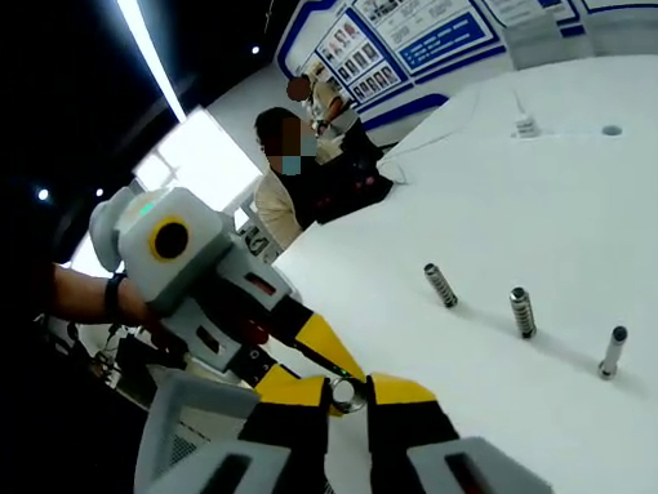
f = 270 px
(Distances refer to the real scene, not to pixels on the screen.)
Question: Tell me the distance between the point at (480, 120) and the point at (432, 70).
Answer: 219 centimetres

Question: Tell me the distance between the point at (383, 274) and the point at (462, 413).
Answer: 24 centimetres

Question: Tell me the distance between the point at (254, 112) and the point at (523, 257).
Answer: 475 centimetres

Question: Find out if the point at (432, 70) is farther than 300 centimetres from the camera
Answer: no

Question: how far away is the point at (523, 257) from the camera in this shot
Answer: 23 centimetres

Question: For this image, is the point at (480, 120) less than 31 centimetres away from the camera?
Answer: no

